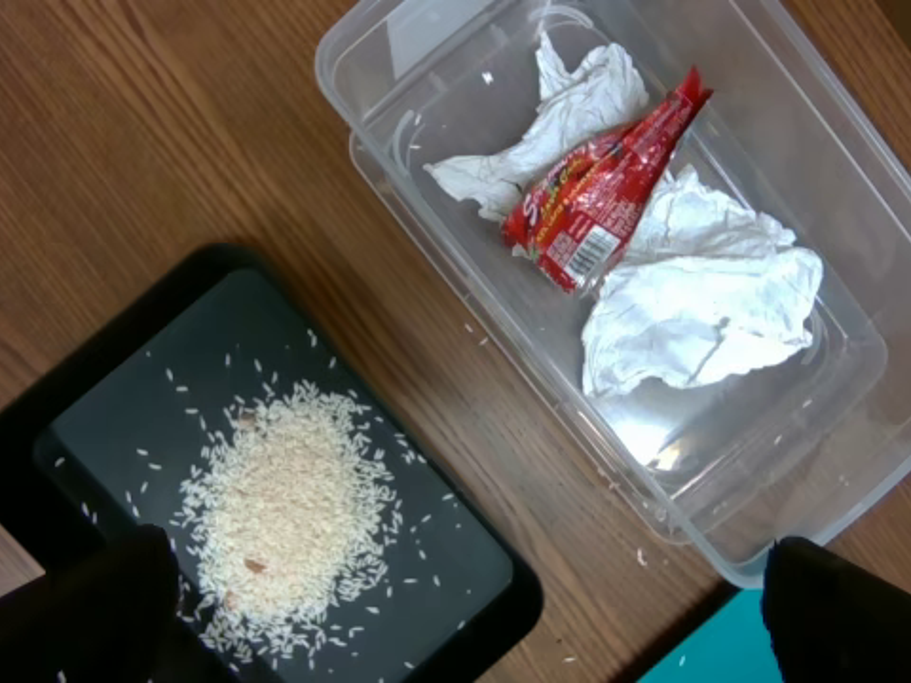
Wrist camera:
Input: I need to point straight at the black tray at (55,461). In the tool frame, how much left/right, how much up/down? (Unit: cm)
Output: 23.5 cm to the left, 13.9 cm down
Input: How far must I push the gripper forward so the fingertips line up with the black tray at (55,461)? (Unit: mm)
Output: 208 mm
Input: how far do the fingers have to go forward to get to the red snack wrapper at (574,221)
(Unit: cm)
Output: 27.1 cm
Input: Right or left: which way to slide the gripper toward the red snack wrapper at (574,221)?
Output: right
